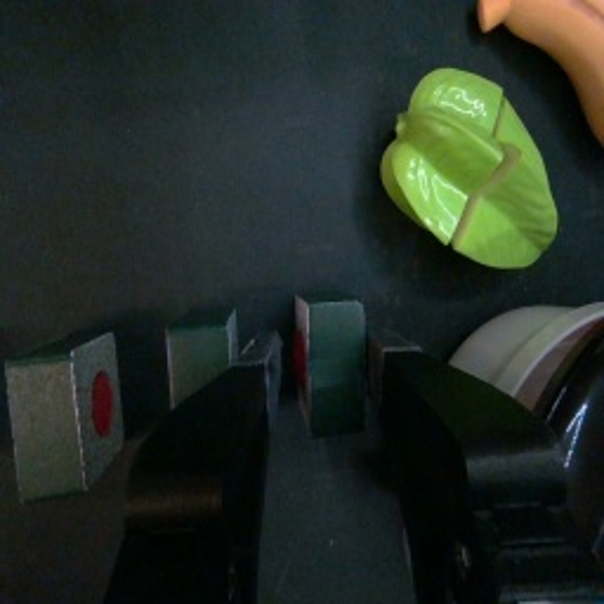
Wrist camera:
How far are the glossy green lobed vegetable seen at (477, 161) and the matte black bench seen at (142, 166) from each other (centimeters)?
13.6 cm

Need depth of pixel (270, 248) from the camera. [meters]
0.168 m

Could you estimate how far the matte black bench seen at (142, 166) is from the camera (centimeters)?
16.1 cm

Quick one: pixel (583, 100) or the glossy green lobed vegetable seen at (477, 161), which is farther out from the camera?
Pixel (583, 100)

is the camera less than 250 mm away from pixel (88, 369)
Yes

